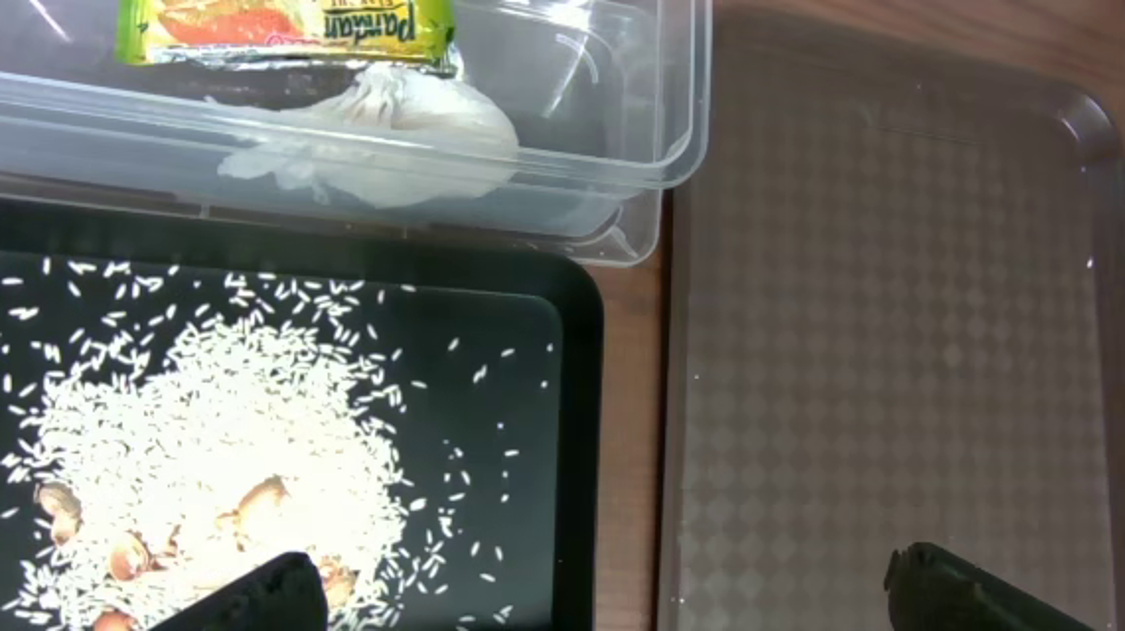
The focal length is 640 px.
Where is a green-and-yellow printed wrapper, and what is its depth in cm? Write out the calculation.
Position in the image: (172, 30)
Edge pixels: (119, 36), (452, 36)
Span in the image = 452 - 119 = 333 px
Physical span ≈ 13.4 cm
Depth = focal length · physical span / span in the image = 640 · 13.4 / 333 = 25.8 cm
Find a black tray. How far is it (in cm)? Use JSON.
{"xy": [510, 298], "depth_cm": 30.6}
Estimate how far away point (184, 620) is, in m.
0.073
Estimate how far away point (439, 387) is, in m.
0.293
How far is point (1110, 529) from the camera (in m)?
0.373
